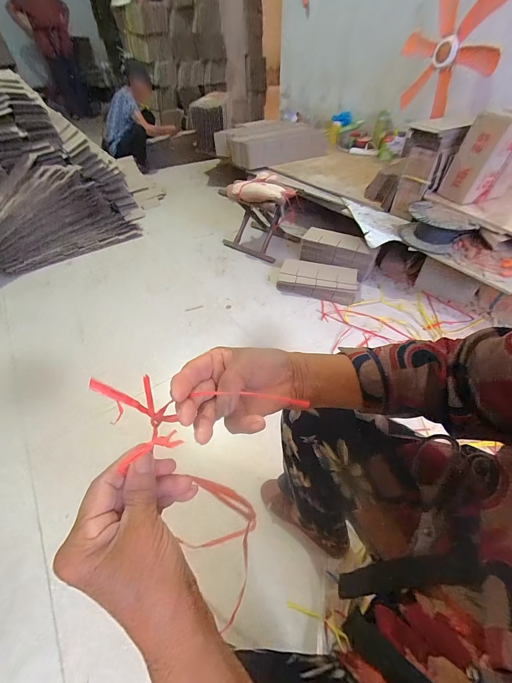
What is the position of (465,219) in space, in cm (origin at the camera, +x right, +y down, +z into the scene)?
(78.0, -45.6, 104.7)

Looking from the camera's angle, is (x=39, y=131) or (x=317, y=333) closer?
(x=317, y=333)

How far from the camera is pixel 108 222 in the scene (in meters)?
1.624

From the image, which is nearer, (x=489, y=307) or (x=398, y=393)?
(x=398, y=393)

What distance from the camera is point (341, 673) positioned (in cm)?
26.9

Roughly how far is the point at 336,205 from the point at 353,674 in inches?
63.72

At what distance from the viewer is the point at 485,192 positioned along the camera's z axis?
3.562 ft

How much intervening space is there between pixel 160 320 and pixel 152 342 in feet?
0.345

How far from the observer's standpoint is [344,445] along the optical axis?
1.258ft

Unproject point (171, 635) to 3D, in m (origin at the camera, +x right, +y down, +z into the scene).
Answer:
(-0.050, 0.175, 0.168)

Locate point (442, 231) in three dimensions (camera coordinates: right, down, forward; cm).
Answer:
(69.6, -41.0, 104.9)

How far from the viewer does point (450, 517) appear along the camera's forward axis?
323mm

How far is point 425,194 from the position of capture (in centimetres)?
114.2

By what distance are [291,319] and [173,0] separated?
7.201 ft

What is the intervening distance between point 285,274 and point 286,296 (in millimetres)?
107

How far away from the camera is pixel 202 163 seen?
98.34 inches

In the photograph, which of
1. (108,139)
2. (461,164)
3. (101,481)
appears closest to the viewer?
(101,481)

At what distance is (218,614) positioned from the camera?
0.571m

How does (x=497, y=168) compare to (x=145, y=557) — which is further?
(x=497, y=168)

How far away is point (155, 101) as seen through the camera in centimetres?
216.3

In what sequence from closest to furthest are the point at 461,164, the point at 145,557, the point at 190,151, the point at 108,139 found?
the point at 145,557, the point at 461,164, the point at 108,139, the point at 190,151

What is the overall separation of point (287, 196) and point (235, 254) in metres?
0.381

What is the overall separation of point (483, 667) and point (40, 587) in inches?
32.39
